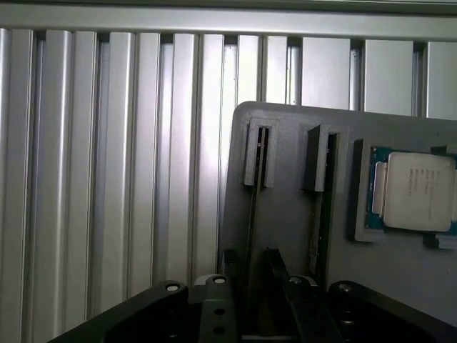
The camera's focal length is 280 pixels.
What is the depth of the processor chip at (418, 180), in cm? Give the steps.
True span ~ 4.2 cm
Endpoints: (413, 229), (421, 153)
Span in the image = sqrt((421 - 413)**2 + (229 - 153)**2) = 76 px
Depth = focal length * true span / span in the image = 280 * 4.2 / 76 = 15.5 cm
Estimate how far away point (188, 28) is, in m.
0.176
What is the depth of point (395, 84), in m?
0.173
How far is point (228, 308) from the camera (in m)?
0.086
